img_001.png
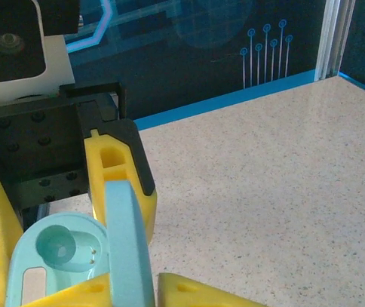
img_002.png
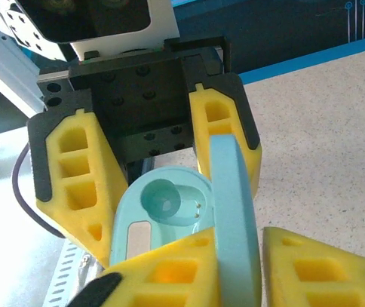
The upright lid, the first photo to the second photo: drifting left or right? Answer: right
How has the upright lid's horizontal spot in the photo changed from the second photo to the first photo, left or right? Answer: left
